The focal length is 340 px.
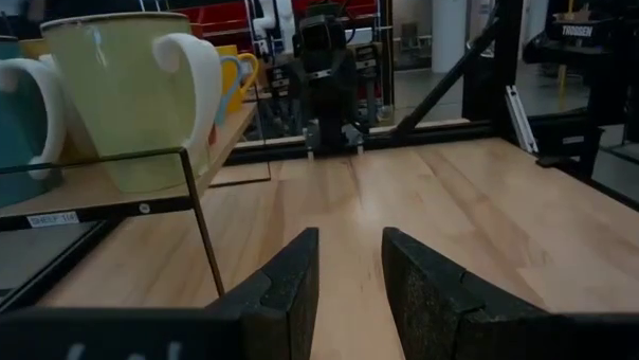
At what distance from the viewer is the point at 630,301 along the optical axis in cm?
29.5

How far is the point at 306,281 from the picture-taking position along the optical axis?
74 millimetres

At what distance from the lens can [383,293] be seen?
33.7 cm

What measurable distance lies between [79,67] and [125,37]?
0.039 m

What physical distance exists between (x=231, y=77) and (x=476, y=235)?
0.384 metres

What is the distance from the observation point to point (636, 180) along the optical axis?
2286mm

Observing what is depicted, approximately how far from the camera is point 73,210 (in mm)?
247

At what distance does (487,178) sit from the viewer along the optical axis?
557 mm

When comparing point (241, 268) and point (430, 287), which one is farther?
point (241, 268)

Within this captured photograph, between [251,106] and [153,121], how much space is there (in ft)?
1.131

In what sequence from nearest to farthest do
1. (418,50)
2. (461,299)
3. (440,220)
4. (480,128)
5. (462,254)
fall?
1. (461,299)
2. (462,254)
3. (440,220)
4. (480,128)
5. (418,50)

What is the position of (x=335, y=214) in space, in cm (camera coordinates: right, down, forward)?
(2.4, 5.0, 50.0)

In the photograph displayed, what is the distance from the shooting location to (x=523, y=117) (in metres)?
0.682

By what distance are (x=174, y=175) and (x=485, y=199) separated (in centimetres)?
42.4

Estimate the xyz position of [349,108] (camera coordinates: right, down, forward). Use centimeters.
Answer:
(6.3, -14.8, 71.3)

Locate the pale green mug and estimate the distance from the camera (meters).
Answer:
(127, 93), 0.233 meters

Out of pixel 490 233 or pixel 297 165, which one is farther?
pixel 297 165

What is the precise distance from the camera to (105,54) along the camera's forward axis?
222 mm
